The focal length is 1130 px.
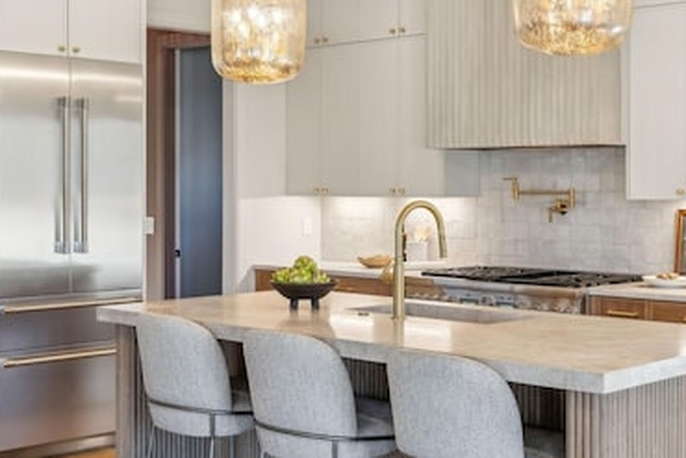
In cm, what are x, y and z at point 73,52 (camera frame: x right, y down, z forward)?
(-138, -90, 583)

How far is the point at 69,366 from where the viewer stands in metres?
5.86

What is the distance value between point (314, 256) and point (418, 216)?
893 millimetres

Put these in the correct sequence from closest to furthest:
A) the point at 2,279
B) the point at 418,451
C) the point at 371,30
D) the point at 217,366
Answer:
the point at 418,451 < the point at 217,366 < the point at 2,279 < the point at 371,30

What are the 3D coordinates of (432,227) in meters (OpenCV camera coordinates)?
(0.56, -0.01, 7.11)

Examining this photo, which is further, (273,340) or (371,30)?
(371,30)

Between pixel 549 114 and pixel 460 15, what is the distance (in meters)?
0.80

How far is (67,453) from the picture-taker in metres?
5.95

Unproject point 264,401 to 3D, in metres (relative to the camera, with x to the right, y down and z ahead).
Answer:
(-0.26, 0.56, 3.72)

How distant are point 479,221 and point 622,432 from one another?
3.74m

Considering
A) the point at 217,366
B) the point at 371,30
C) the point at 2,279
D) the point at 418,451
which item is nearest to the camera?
the point at 418,451

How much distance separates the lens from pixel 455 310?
4.33 metres

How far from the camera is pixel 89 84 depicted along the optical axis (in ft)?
19.3

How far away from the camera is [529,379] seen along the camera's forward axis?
310cm

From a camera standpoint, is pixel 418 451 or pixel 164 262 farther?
pixel 164 262

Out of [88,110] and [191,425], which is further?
[88,110]

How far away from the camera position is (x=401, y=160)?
6.79 metres

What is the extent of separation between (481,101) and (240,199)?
1.80 meters

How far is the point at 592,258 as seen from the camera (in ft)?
20.4

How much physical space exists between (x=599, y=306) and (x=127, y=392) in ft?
7.51

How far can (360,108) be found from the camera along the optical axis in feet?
23.0

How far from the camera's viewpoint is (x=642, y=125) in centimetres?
560

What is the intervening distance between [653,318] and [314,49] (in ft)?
9.90
